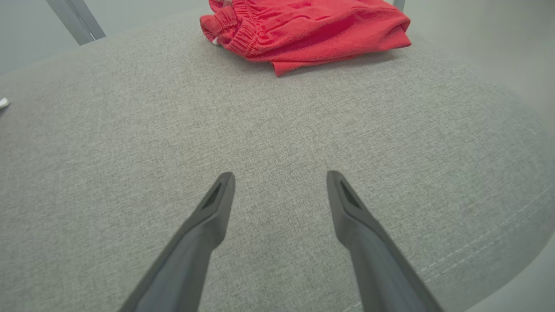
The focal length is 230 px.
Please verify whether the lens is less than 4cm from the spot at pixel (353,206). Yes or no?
no
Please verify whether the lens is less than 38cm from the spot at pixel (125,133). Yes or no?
yes
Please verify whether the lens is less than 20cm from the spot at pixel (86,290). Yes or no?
yes
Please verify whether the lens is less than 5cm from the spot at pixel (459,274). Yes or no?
no
